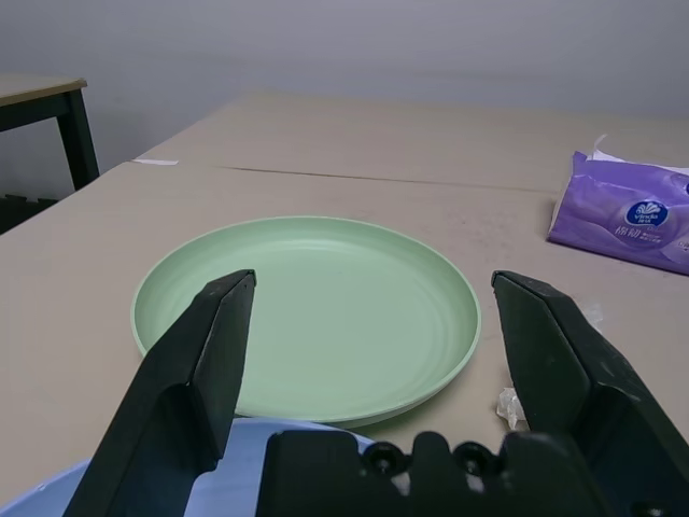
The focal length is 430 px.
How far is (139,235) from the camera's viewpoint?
1.117ft

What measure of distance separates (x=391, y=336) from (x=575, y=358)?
0.161 metres

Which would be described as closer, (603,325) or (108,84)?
(603,325)

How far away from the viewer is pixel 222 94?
1.263 metres

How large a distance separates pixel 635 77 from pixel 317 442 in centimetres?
132.8

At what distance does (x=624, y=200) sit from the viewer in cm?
32.8

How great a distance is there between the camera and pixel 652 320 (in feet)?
0.906

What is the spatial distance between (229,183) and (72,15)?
1183 mm

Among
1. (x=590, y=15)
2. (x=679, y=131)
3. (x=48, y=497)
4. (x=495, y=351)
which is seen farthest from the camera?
(x=590, y=15)

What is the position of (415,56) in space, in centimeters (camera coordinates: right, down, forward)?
(18.5, -52.9, 110.2)

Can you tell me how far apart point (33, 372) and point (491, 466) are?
228 mm

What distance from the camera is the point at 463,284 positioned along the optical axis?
256 mm

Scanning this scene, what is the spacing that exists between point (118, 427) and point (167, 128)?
147.9 centimetres

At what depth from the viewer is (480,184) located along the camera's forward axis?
504mm

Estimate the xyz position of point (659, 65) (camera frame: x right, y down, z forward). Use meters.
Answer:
(0.777, -0.477, 1.036)

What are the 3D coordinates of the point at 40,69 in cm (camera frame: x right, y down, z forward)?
(-95.5, -59.5, 132.0)

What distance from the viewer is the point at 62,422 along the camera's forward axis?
7.13 inches

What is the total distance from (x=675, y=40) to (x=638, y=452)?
1.319m

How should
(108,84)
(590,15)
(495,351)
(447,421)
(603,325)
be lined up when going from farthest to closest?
(108,84) → (590,15) → (603,325) → (495,351) → (447,421)

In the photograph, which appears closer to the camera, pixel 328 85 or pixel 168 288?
pixel 168 288

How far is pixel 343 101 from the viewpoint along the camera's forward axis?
980 mm

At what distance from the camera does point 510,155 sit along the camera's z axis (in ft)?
2.081
